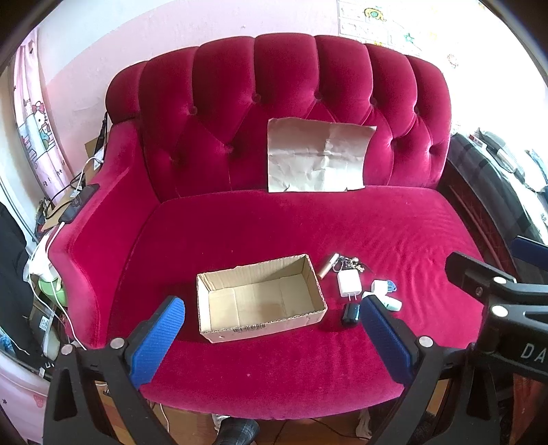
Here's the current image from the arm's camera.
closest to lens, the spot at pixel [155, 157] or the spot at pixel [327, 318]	the spot at pixel [327, 318]
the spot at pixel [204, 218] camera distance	22 inches
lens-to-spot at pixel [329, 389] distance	12 inches
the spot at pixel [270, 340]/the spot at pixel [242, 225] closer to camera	the spot at pixel [270, 340]
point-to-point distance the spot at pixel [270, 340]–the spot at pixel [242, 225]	12 inches
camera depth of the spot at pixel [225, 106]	20 inches
